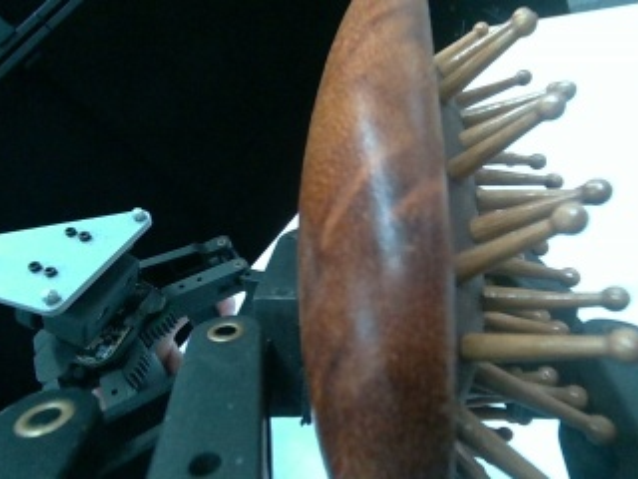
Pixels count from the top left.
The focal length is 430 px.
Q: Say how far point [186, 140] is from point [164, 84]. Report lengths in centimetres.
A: 14.3
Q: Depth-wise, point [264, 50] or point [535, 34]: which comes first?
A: point [535, 34]
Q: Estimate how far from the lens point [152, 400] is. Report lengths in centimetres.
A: 7.2
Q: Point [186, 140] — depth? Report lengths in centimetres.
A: 115.2
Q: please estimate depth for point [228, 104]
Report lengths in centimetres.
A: 117.1
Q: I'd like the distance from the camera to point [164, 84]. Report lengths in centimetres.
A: 108.1
